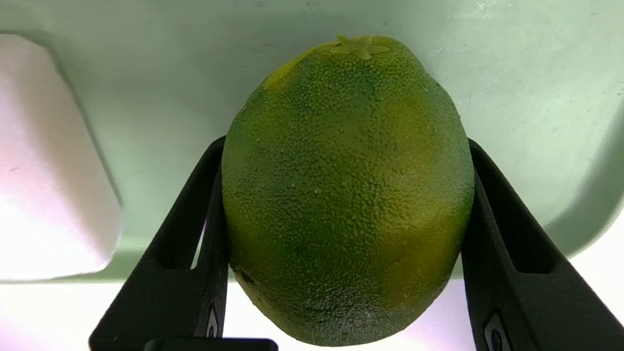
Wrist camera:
ok so pixel column 122, row 71 and pixel column 239, row 247, which one is further away from the camera in this shot

Pixel column 122, row 71

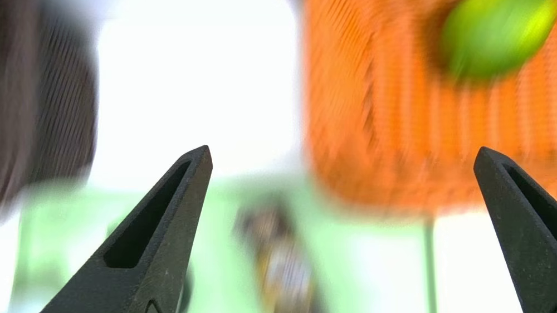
ok so pixel column 277, row 142 and pixel column 499, row 63, which one is further away from the camera in this shot

Pixel column 277, row 142

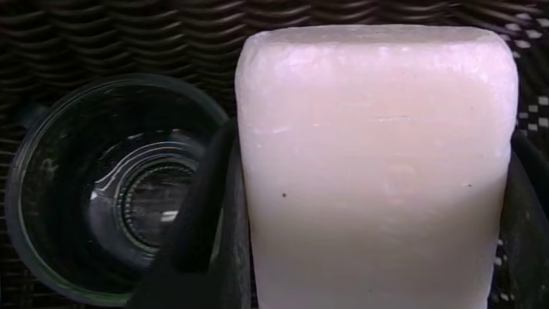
ok so pixel column 273, row 182 and pixel column 199, row 119, which one is further away from the camera in this shot

Pixel column 199, row 119

